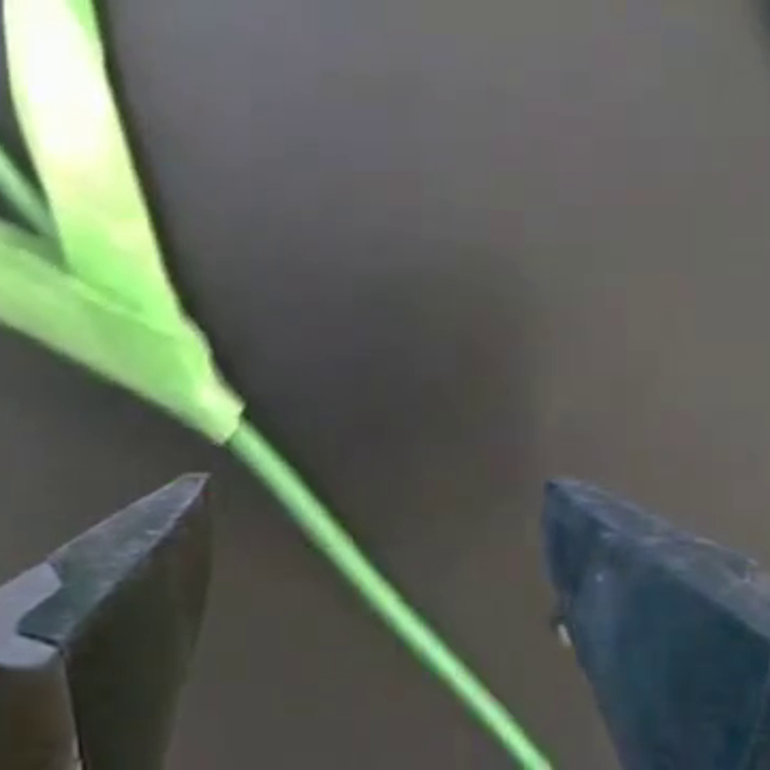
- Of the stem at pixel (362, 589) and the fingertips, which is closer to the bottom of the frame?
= the stem at pixel (362, 589)
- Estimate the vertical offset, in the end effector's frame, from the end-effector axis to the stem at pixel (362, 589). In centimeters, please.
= down 4
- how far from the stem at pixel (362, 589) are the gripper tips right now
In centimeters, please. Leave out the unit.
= 5
